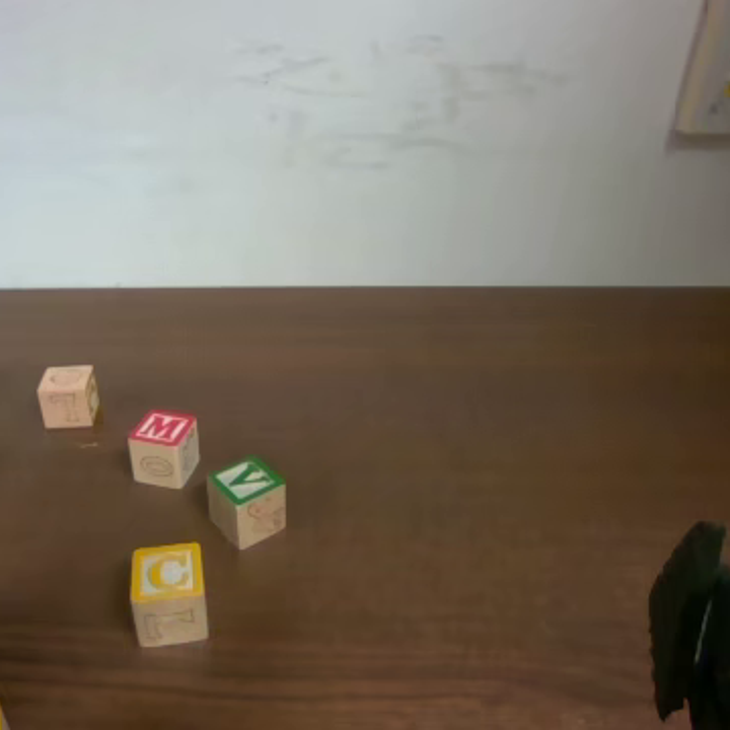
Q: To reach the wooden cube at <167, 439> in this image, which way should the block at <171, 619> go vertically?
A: up
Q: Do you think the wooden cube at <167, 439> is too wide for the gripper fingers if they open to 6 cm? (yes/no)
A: no
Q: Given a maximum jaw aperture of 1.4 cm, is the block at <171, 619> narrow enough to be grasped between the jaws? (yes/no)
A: no
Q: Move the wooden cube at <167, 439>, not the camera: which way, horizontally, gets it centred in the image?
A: right
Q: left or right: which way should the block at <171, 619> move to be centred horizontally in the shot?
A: right
